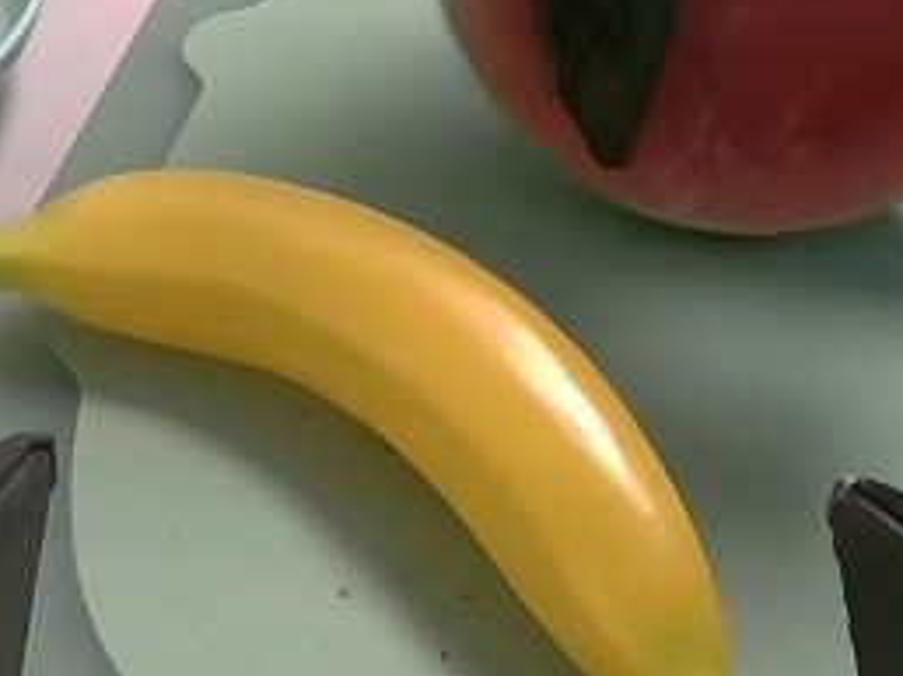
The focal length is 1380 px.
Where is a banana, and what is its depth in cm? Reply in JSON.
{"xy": [253, 271], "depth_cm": 25.6}
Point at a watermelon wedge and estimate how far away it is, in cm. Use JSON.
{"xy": [838, 68], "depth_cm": 26.1}
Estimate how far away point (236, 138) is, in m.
0.329
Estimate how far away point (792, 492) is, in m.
0.261
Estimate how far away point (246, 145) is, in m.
0.327
